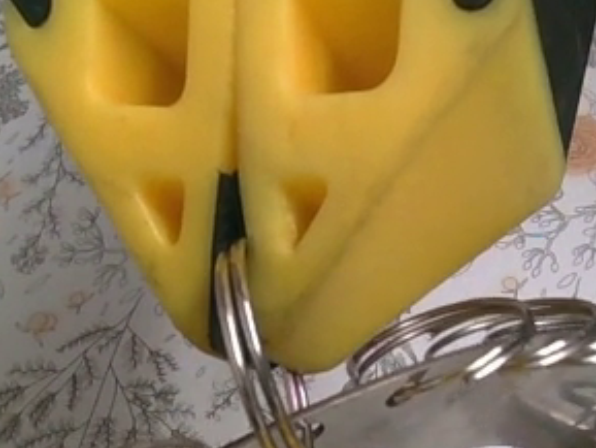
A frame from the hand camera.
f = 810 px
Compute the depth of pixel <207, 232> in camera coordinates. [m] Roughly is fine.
Approximately 0.07 m.
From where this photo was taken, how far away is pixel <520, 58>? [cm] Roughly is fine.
7 cm, roughly.
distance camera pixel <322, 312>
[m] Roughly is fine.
Approximately 0.07 m.
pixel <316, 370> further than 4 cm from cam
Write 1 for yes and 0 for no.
1
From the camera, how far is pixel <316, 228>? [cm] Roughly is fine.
Depth: 7 cm.
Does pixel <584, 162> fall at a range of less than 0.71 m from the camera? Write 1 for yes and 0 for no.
1
